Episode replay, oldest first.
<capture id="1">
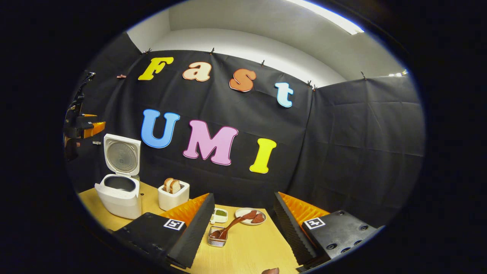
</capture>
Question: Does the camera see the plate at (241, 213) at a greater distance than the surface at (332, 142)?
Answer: no

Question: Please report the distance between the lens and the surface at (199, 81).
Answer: about 83.7 centimetres

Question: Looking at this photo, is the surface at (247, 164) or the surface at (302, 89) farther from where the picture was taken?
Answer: the surface at (302, 89)

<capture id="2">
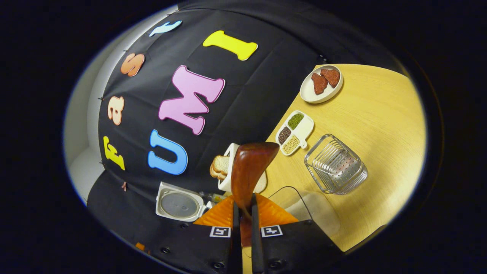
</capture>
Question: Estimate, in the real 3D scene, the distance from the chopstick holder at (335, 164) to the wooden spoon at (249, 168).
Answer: about 23.8 centimetres

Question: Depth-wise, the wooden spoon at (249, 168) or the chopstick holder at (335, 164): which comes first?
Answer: the wooden spoon

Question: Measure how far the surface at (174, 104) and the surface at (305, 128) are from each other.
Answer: about 64.7 centimetres

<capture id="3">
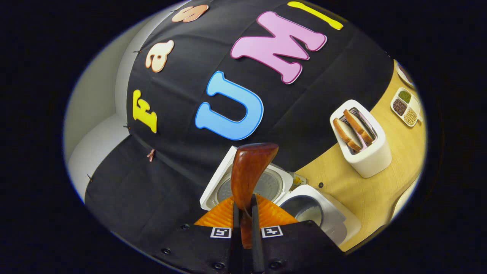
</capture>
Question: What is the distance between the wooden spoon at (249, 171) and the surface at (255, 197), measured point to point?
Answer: about 5.2 centimetres

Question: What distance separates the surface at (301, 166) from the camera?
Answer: about 62.8 centimetres

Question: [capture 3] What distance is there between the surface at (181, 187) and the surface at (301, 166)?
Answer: about 91.2 centimetres

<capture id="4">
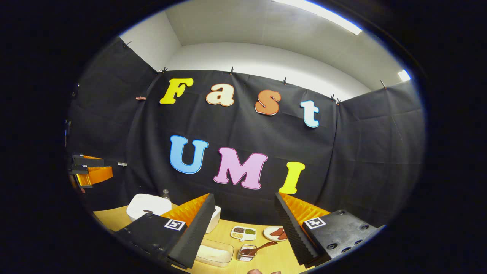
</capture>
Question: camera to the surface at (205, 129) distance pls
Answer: about 90.7 centimetres

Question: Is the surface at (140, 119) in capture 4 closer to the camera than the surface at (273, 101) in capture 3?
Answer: no

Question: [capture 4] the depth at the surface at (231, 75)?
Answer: about 103.9 centimetres

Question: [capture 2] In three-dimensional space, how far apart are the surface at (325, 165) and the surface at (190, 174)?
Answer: about 79.3 centimetres

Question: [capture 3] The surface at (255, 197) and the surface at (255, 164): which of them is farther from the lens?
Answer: the surface at (255, 197)

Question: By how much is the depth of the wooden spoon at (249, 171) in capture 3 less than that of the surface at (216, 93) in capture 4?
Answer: 87.4 centimetres

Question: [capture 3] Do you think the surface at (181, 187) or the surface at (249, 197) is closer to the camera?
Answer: the surface at (249, 197)

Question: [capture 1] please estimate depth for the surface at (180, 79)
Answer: about 79.2 centimetres

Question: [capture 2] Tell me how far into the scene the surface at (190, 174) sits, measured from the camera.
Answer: about 75.7 centimetres

